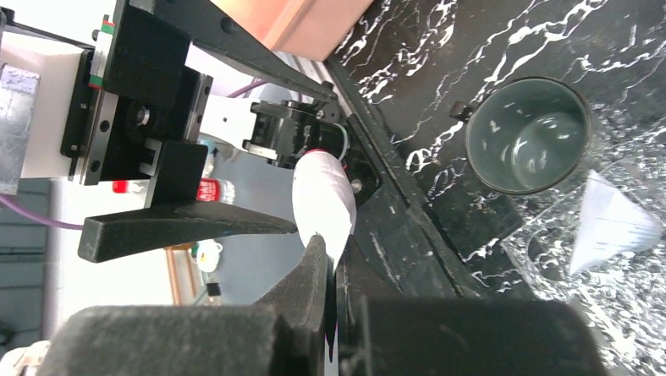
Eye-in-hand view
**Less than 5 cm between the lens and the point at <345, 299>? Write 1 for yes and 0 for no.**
0

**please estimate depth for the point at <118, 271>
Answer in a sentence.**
I'd estimate 208.8 cm.

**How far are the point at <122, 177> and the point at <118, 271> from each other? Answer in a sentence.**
That's roughly 224.0 cm.

